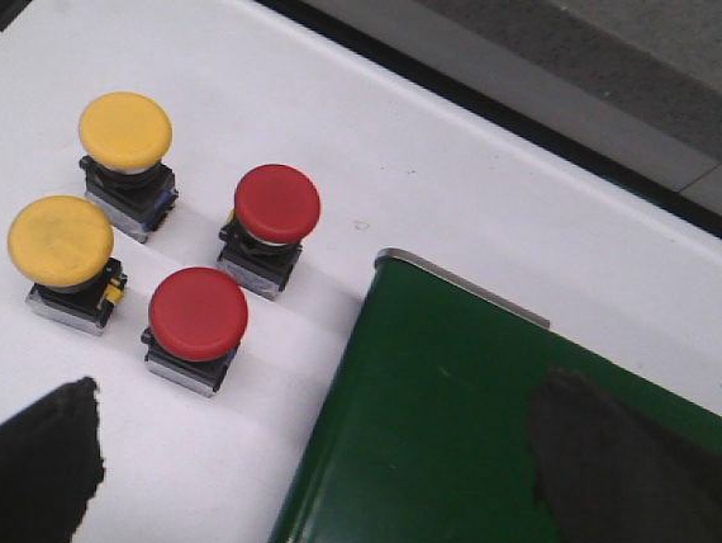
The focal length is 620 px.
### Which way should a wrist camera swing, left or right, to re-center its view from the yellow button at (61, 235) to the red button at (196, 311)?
right

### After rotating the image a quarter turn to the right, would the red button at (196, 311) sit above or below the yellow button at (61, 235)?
below

